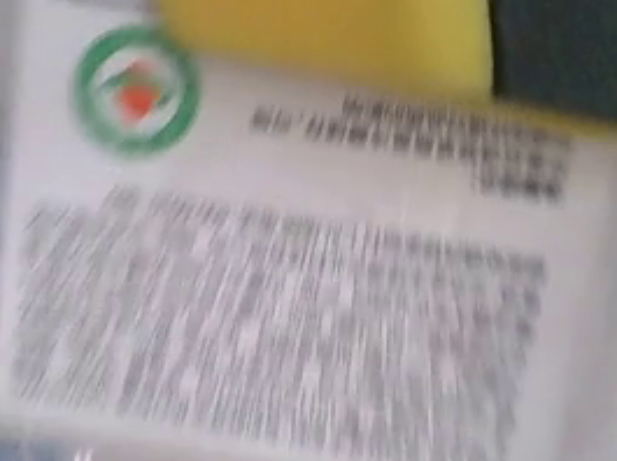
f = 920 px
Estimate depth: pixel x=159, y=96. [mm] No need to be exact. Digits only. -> 96
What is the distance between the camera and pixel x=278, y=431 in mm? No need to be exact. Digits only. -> 101
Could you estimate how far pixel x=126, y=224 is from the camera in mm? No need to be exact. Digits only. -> 98
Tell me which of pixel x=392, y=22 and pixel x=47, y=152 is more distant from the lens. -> pixel x=47, y=152
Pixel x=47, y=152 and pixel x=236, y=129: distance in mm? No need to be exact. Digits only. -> 20
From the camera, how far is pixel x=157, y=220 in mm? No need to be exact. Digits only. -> 98
